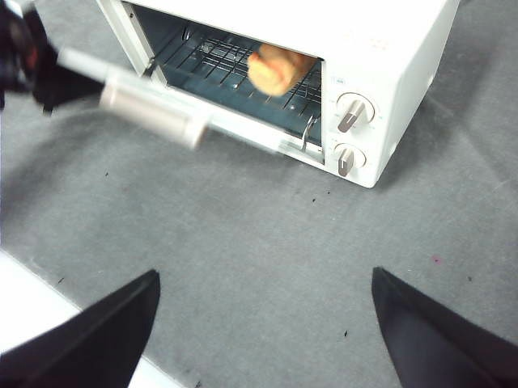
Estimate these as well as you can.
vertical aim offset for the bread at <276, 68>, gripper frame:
55mm up.
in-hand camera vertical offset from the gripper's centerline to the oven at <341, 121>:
12mm up.
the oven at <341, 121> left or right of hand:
Right.
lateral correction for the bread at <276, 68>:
Right.
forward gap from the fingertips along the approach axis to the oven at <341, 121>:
233mm.
